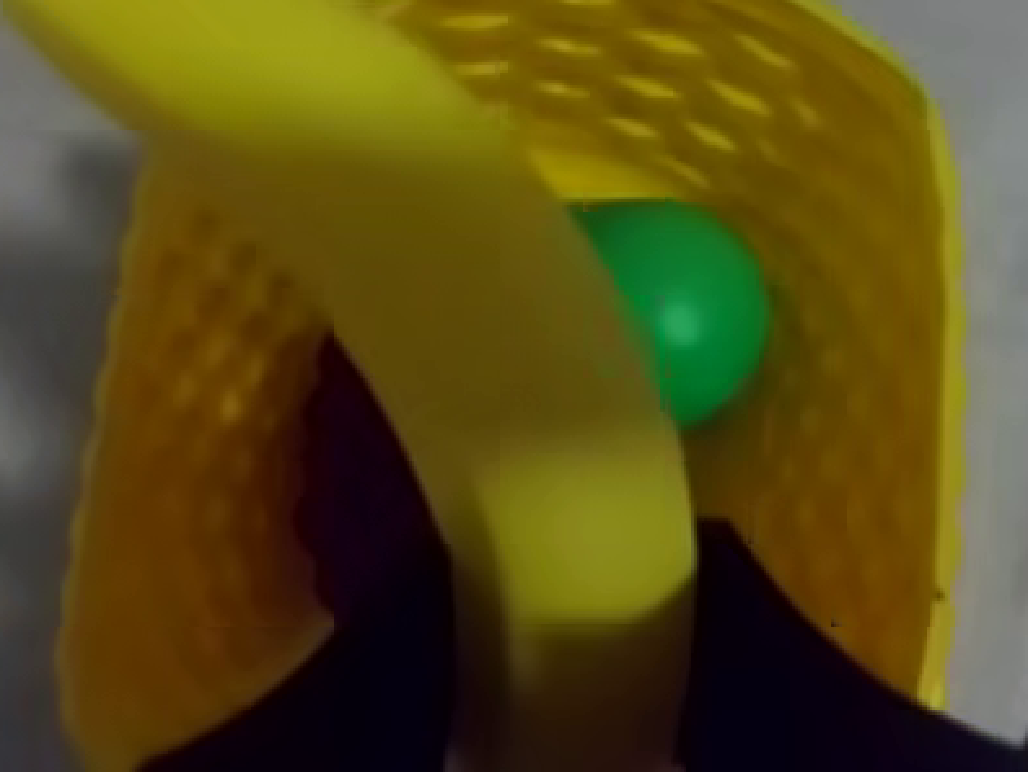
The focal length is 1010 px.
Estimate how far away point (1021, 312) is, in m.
0.337
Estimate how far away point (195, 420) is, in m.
0.242
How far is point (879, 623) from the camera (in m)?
0.229
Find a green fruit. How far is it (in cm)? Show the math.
Location: (695, 304)
Endpoints: (648, 201), (740, 393)
Apparent span = sqrt((740 - 648)**2 + (393 - 201)**2) = 213 px
Physical span ~ 6.1 cm
Distance from the camera = focal length * physical span / apparent span = 1010 * 6.1 / 213 = 28.9 cm
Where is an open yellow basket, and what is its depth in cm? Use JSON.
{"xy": [822, 164], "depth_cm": 27.8}
